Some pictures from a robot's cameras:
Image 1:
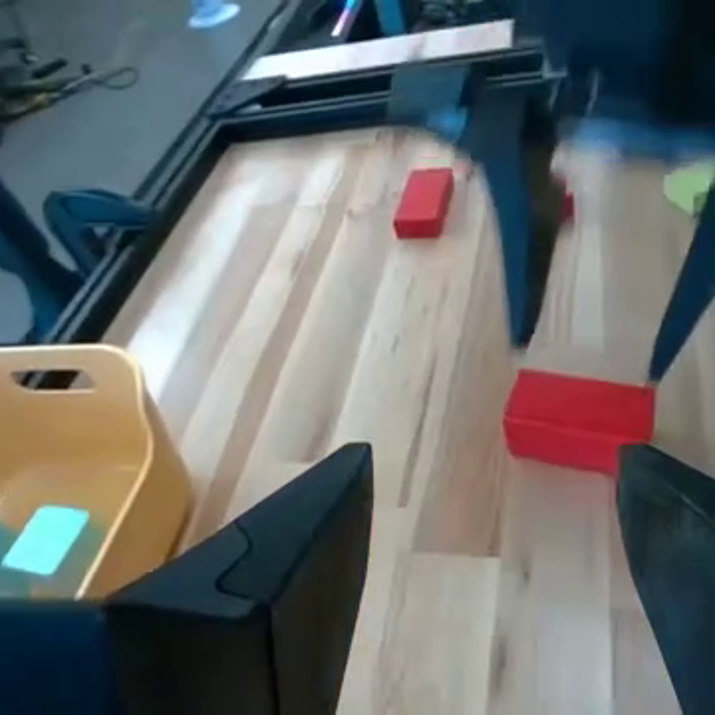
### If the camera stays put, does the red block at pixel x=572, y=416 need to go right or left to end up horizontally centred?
Left.

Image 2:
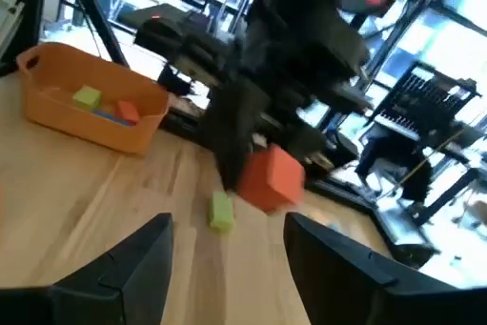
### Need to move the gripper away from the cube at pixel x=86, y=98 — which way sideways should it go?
Right.

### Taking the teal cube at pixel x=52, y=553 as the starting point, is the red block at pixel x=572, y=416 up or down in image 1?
Up.

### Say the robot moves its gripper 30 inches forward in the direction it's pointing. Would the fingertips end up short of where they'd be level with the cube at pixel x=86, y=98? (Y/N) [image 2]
N.

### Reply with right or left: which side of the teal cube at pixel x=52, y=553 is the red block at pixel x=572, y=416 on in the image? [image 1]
Right.

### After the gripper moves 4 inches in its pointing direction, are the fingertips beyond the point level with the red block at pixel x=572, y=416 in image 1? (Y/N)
N.

